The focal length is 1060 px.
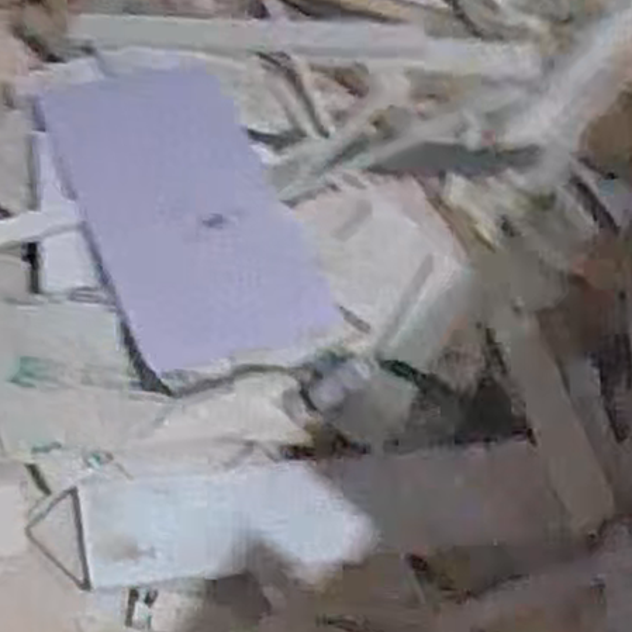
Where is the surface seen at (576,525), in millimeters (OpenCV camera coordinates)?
(365, 297, 1519)

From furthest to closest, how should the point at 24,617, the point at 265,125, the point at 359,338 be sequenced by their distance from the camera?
the point at 265,125 > the point at 359,338 > the point at 24,617

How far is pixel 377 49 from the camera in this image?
6.220ft

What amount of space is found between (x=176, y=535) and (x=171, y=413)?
0.574 feet

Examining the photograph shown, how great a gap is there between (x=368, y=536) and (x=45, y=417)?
1.566ft

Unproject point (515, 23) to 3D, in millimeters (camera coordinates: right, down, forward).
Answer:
(334, -491, 1949)

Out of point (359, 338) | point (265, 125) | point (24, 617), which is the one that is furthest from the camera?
point (265, 125)

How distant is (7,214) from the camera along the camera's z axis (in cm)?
163.0

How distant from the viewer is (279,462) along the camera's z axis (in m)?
1.477

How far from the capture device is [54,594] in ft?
4.452

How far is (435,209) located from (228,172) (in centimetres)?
33.3

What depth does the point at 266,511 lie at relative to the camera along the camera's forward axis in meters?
1.437

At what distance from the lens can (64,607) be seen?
53.33 inches

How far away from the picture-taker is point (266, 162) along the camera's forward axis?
1741 mm

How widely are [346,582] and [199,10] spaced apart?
1.016 m

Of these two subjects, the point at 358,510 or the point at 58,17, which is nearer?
the point at 358,510

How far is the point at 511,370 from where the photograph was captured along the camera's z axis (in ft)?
5.374

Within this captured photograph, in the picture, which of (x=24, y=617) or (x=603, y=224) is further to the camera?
(x=603, y=224)

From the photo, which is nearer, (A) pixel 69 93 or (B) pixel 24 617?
(B) pixel 24 617

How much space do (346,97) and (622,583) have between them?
2.898 feet

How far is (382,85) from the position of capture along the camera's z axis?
1835 millimetres

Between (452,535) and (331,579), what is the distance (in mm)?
190

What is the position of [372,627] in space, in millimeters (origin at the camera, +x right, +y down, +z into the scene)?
(77, 418, 1408)
